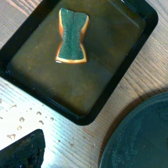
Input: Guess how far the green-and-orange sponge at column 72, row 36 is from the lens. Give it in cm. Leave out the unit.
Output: 27.6
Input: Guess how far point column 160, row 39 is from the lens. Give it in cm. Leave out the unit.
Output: 33.0
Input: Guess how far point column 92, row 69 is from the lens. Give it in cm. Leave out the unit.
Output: 30.6
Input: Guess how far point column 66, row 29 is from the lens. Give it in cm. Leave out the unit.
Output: 27.4
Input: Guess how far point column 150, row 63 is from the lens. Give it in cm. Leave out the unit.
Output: 32.6
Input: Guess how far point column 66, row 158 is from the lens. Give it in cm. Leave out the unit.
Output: 30.0
